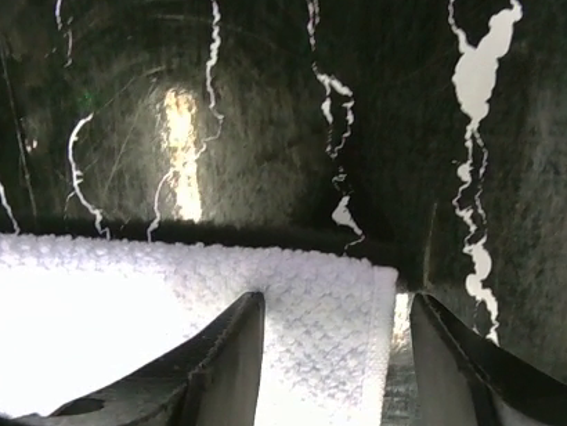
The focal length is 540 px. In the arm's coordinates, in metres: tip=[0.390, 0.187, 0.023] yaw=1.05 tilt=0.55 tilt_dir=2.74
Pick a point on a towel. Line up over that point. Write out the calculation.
Towel: pixel (15, 324)
Going straight down, the gripper lands at: (339, 295)
Gap right in the image ≈ -0.101 m
Gap up in the image ≈ -0.011 m
Image right, in the arm's axes = (cos(yaw), sin(yaw)) = (cos(1.05), sin(1.05)) = (0.498, 0.867)
Image up, in the arm's axes = (-sin(yaw), cos(yaw)) = (-0.867, 0.498)
Move = gap right × image right + gap up × image up = -0.101 × (0.498, 0.867) + (-0.011) × (-0.867, 0.498) = (-0.041, -0.093) m
Goal = tip + move = (0.390, 0.187) + (-0.041, -0.093) = (0.349, 0.094) m
Distance to move = √((-0.041)² + (-0.093)²) = 0.102 m
Lined up before the move (within 0.02 m)? 0.102 ≥ 0.02, so no
